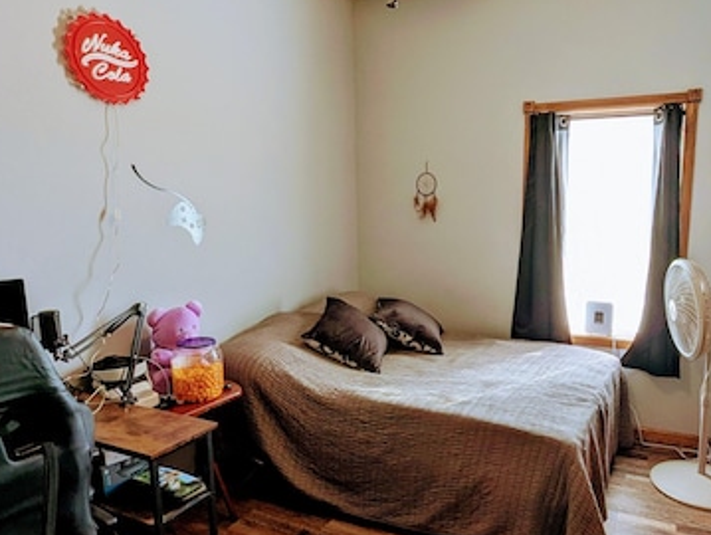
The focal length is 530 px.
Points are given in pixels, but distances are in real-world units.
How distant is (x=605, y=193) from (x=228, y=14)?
2304 mm

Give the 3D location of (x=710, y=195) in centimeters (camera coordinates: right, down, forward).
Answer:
(200, -41, 272)

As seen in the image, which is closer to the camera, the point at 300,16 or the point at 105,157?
the point at 105,157

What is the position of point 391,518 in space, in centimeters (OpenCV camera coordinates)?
(17, 110, 229)

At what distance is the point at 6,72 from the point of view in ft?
6.85

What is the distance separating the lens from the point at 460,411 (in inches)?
85.1

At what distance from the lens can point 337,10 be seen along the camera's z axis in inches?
145

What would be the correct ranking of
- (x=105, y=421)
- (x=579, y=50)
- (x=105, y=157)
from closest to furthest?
(x=105, y=421), (x=105, y=157), (x=579, y=50)

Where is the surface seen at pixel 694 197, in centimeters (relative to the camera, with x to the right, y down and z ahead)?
(193, -40, 276)

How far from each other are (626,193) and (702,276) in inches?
39.2

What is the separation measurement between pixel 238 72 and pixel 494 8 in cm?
161

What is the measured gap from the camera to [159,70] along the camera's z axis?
2563mm

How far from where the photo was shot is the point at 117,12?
2409mm

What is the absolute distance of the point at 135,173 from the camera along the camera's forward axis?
249 centimetres

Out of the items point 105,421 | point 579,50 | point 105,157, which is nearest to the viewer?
point 105,421

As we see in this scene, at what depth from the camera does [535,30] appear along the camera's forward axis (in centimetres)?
316

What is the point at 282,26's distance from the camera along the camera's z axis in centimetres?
323

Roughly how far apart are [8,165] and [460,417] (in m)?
1.88

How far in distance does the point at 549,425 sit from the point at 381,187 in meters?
2.26

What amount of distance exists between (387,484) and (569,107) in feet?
7.79

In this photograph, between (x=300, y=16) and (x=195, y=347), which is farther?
(x=300, y=16)

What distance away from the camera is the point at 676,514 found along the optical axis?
221cm

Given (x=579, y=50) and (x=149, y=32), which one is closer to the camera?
(x=149, y=32)
